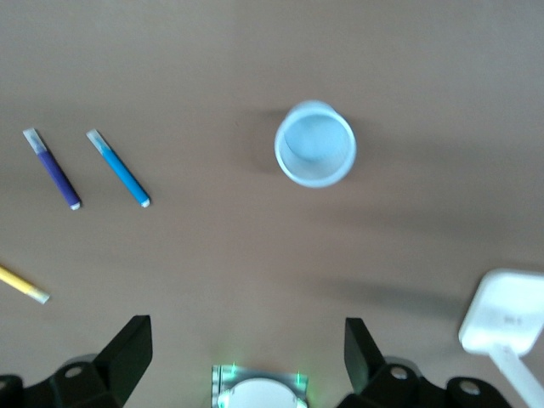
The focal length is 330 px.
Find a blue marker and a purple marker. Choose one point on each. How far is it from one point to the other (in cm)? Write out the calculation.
Blue marker: pixel (108, 155), depth ≈ 48.6 cm
Purple marker: pixel (46, 157), depth ≈ 49.4 cm
Offset across the image ≈ 9.9 cm
Depth offset = 49.4 - 48.6 = 0.8 cm
Total distance = √(offset across the image² + depth offset²) = √(9.9² + 0.8²) = 9.9 cm
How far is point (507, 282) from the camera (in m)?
0.516
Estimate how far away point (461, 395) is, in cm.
9.3
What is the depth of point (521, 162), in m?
0.456
